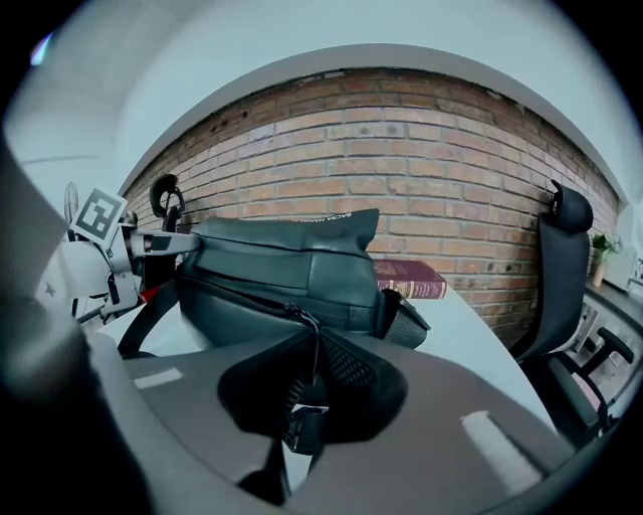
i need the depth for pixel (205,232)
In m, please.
0.201
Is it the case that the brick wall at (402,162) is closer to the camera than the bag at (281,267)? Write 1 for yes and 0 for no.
0
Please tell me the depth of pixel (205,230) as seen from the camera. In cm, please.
20.3
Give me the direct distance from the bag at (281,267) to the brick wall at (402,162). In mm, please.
456
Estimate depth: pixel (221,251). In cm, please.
17.2
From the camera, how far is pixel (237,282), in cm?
14.6
